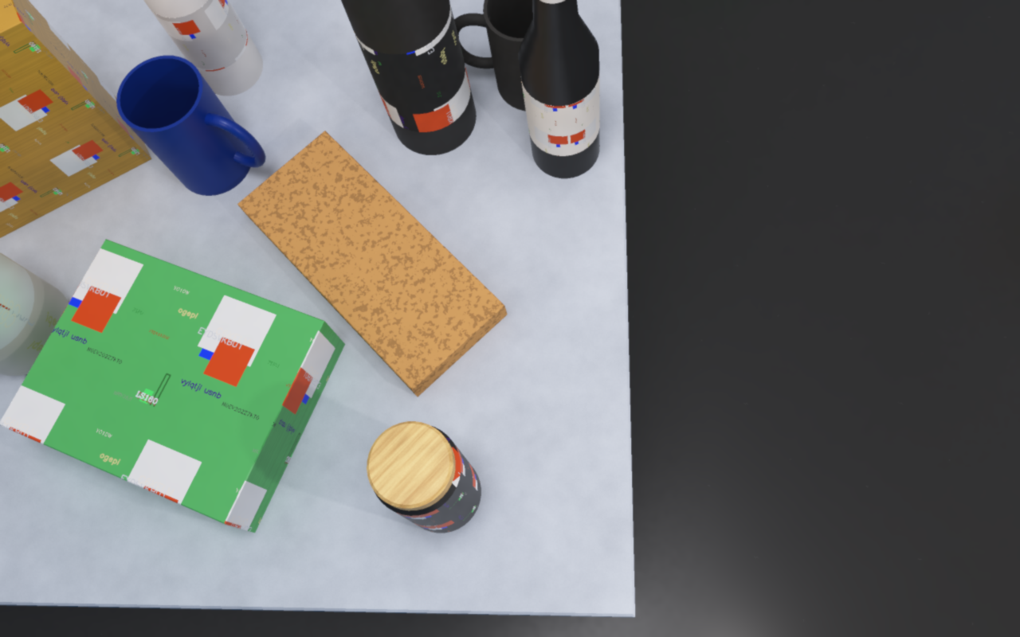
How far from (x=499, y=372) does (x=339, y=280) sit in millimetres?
153

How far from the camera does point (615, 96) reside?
0.811 metres

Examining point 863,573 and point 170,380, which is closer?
point 170,380

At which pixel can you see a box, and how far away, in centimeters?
[374, 262], 75.3 centimeters

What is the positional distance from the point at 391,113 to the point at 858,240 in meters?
0.939

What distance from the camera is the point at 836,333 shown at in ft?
4.561

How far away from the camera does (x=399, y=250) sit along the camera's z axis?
0.754 metres

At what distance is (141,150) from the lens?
0.818 metres

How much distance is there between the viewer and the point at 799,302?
1412 mm

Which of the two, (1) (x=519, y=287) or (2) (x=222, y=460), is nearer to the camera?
(2) (x=222, y=460)

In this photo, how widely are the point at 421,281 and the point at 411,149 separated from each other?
0.456 ft

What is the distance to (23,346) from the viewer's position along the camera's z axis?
0.735 meters

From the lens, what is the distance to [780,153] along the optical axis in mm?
1499

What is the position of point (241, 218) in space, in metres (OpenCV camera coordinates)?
(-0.240, -0.089, 0.806)

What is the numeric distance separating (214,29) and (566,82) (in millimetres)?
324

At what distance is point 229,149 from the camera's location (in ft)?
2.559

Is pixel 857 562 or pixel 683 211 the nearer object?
pixel 857 562

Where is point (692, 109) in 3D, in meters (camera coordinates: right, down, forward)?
(0.311, -0.357, 1.542)
